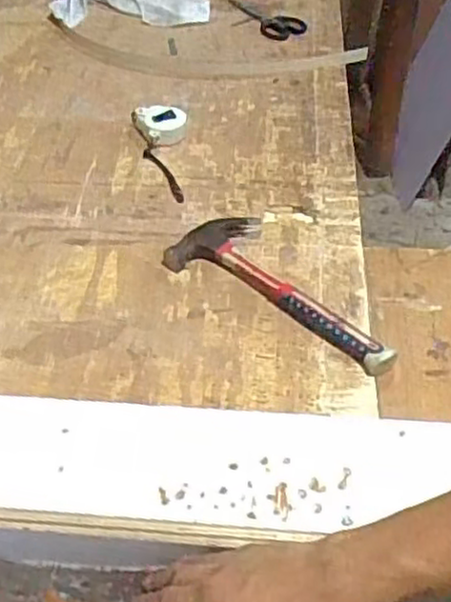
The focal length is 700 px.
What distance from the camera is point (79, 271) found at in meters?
0.824

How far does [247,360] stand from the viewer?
28.60 inches

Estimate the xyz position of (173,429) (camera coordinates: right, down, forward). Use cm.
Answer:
(-4.8, 11.4, 64.9)

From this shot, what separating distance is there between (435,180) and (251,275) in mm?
1511

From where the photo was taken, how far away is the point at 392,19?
199.7 centimetres

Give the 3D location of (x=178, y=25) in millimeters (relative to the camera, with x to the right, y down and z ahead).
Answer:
(-90, -530, 1286)

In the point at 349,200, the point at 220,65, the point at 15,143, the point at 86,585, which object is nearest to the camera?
the point at 86,585

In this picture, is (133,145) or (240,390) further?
(133,145)

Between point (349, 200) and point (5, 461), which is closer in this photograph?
point (5, 461)

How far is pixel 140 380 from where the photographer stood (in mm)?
715

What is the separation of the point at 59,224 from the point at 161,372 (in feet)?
0.905

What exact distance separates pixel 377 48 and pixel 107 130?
1.364 m

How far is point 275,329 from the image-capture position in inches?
29.73

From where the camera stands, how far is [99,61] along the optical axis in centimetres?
120.2

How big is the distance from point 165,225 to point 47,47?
579 millimetres

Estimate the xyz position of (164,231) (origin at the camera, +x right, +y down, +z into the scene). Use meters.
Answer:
(-0.077, -0.088, 0.876)

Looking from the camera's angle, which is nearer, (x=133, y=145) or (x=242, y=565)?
(x=242, y=565)

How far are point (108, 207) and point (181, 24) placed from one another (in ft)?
1.846

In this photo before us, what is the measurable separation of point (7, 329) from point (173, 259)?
204 millimetres

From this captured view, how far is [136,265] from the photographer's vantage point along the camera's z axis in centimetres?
83.3

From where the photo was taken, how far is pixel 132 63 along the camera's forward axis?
119.0 cm

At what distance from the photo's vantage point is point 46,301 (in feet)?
2.612

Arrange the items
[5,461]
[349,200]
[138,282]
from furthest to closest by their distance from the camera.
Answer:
[349,200] → [138,282] → [5,461]
